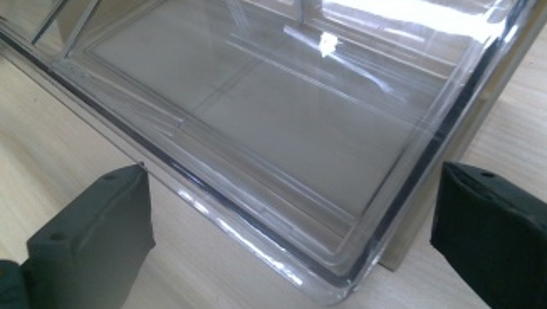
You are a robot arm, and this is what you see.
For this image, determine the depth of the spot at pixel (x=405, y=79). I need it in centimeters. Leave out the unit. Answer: 22.8
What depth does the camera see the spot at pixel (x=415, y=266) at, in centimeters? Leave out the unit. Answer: 16.0
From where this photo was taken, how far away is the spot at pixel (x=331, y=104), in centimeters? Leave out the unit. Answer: 21.9
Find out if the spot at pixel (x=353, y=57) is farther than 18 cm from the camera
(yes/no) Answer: yes
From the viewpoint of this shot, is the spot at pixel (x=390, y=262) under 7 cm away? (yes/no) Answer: no
